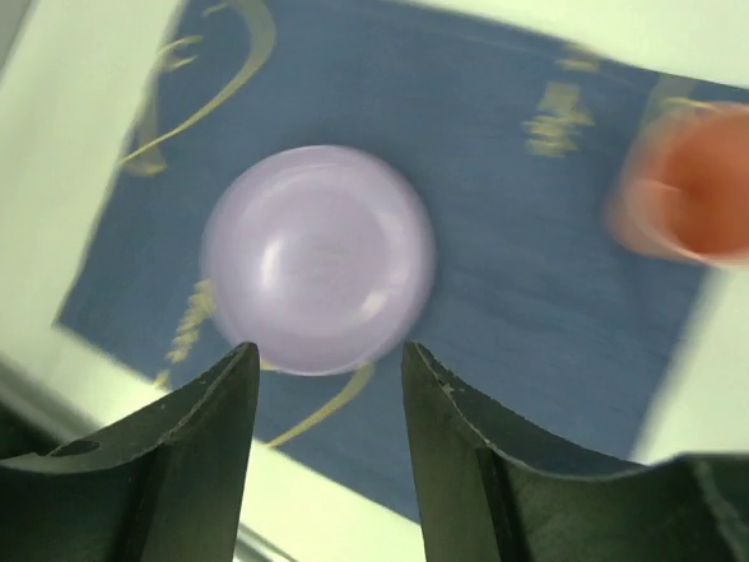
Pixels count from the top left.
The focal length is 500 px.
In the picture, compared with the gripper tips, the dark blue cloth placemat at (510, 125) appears higher.
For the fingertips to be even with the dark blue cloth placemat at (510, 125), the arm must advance 29.7 cm.
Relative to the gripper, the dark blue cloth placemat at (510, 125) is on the right.
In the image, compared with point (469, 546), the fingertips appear higher.
